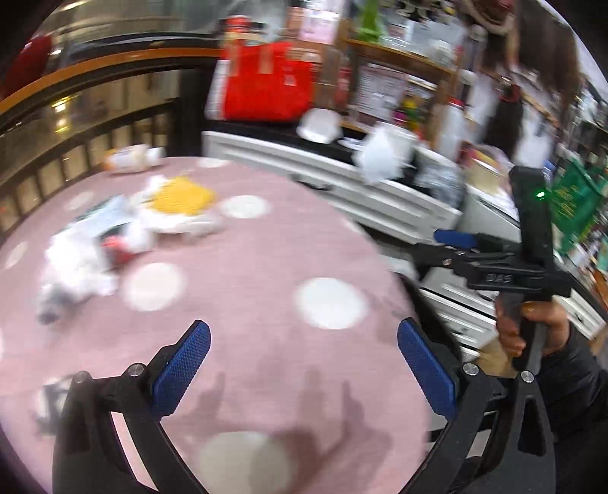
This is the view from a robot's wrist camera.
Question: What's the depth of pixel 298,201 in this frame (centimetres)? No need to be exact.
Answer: It's about 39 centimetres away.

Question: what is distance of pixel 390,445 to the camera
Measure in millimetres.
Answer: It's 138 millimetres away.

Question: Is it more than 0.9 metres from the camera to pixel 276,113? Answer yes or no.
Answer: No.

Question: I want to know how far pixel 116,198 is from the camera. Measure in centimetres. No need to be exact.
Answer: Estimated at 23 centimetres.

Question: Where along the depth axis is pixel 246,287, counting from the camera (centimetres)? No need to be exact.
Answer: That's 24 centimetres.

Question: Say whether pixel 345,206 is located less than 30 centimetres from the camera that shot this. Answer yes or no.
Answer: No.

